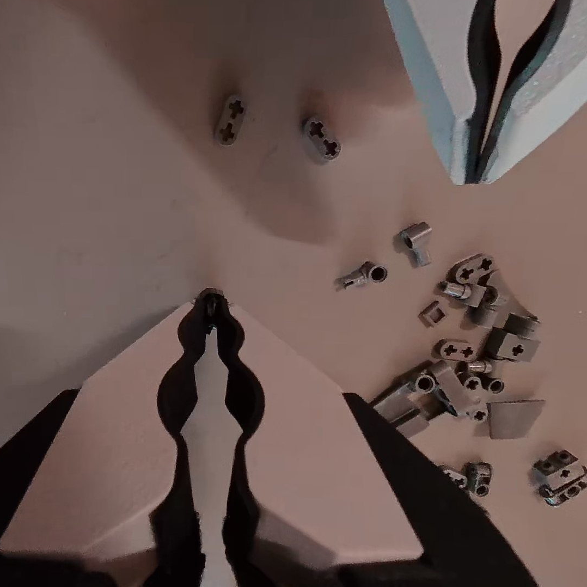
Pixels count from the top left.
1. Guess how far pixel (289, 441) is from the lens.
80 millimeters
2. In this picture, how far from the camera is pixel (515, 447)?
219 millimeters
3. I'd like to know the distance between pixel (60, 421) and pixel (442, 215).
153 millimeters
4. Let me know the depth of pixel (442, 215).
182 millimeters
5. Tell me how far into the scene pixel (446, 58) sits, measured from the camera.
96 millimeters
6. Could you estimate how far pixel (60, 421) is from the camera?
76 millimeters
